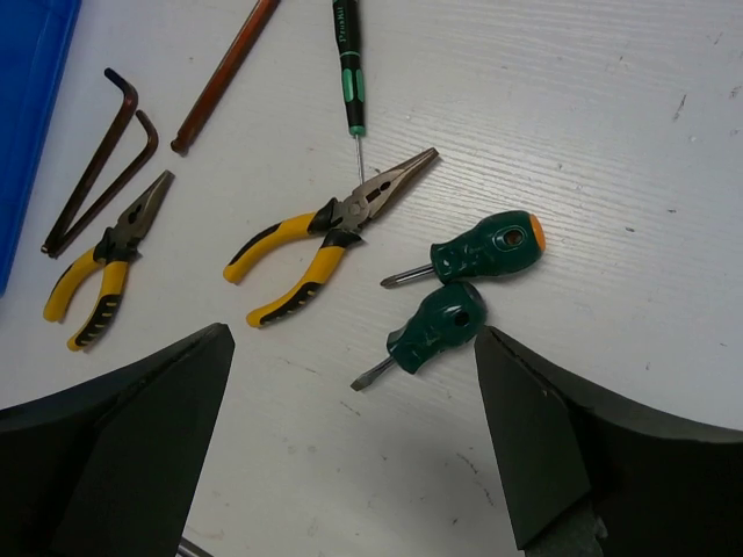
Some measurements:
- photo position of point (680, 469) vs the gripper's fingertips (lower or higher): Lower.
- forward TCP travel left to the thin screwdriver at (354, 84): 20 cm.
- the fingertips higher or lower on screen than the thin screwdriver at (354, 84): Lower.
